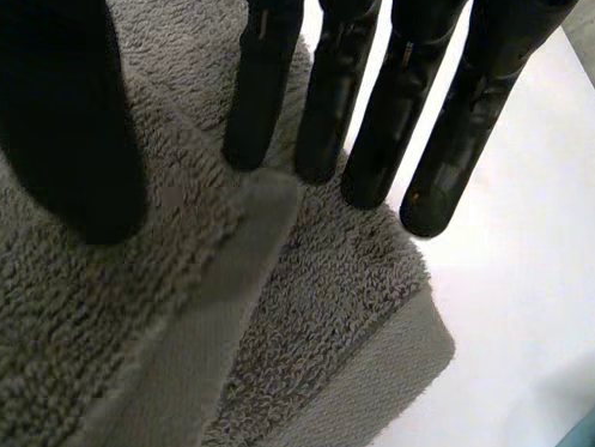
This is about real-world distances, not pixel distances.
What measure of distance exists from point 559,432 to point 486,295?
71 mm

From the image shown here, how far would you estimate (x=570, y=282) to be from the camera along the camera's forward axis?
0.964ft

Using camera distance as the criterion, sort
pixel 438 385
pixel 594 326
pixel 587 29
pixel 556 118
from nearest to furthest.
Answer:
pixel 438 385, pixel 594 326, pixel 556 118, pixel 587 29

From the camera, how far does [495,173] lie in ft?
0.955

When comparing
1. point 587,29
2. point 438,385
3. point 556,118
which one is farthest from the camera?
point 587,29

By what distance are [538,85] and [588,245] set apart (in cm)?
15.3

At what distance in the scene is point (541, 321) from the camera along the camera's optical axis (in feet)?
0.831

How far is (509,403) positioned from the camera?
208 millimetres

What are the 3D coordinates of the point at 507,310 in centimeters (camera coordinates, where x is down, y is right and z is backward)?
(4.4, 10.4, -23.7)

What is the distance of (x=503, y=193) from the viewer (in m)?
0.287

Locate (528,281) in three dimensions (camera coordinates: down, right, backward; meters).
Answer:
(0.032, 0.126, -0.262)

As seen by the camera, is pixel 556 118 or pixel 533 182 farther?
pixel 556 118

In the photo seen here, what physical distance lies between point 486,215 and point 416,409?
0.429 ft

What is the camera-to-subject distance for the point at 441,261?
0.220 metres

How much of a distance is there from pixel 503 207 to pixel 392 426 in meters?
0.165

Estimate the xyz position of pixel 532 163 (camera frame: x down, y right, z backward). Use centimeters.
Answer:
(-4.1, 16.1, -33.3)

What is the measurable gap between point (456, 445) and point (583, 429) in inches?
3.64

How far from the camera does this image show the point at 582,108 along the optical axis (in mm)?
473

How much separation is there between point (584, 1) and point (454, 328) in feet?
1.693

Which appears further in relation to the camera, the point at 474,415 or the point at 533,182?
the point at 533,182

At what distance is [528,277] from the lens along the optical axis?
26.4 centimetres

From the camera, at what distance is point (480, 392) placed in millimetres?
200
